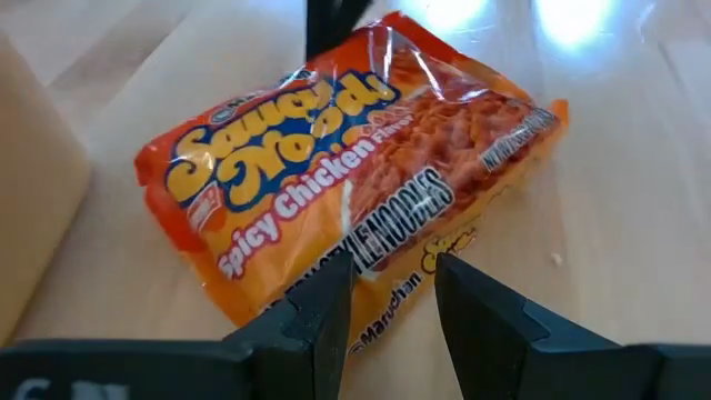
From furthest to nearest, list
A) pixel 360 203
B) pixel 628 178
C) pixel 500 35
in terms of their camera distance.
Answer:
1. pixel 500 35
2. pixel 628 178
3. pixel 360 203

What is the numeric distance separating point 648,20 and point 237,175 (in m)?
0.253

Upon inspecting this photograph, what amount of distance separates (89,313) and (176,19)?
0.202 m

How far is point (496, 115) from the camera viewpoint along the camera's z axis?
12.5 centimetres

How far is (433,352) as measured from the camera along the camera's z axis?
0.113m

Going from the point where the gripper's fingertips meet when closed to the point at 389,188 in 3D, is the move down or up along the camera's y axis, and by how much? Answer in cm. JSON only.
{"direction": "up", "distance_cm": 2.4}

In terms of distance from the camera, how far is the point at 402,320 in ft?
0.390

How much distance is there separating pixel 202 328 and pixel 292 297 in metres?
0.064

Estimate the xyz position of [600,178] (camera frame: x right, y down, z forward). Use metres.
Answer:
(0.100, -0.010, 0.148)

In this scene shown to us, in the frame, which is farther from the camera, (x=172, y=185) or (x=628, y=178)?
(x=628, y=178)

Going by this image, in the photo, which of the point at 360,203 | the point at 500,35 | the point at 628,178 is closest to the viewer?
the point at 360,203

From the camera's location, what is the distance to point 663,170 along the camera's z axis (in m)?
0.148

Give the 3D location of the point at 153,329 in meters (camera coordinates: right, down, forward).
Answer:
(-0.069, 0.043, 0.121)

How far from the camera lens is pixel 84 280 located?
0.133 metres

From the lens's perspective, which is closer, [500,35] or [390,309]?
[390,309]

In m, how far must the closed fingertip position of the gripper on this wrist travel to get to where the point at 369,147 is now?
0.039

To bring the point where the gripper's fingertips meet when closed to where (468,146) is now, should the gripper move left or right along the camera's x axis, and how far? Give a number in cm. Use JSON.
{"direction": "right", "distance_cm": 2.6}

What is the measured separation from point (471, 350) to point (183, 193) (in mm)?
99

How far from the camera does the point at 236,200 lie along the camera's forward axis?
114 millimetres

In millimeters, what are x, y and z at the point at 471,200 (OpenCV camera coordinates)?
(36, -1, 113)

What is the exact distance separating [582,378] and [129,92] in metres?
0.232

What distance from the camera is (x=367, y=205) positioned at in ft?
0.354

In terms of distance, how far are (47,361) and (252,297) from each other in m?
0.070

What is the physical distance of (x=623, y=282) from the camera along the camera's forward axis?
0.122 metres

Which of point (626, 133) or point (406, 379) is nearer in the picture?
point (406, 379)

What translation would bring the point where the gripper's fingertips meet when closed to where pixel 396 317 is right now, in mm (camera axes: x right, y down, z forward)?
(2, 19, 10)

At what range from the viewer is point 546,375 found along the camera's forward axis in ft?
0.174
